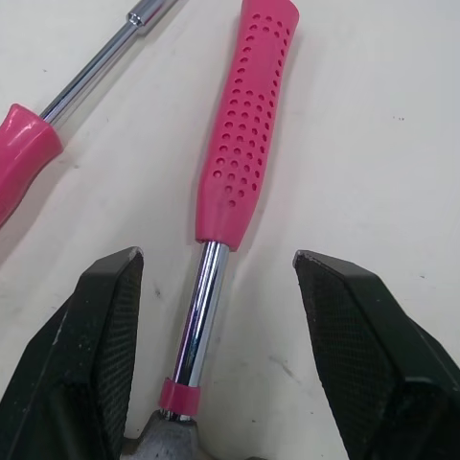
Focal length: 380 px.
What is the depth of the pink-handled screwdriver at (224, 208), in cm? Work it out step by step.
Real span ≈ 1.8 cm
Opposite edges: (197, 202), (251, 215)
Apparent span = √((251 − 197)² + (215 − 202)²) = 56 px
Depth = focal length × real span ÷ apparent span = 380 × 1.8 ÷ 56 = 12.2 cm
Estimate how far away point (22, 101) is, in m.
0.14
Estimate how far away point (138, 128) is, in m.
0.14
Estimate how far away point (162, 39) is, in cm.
15.1
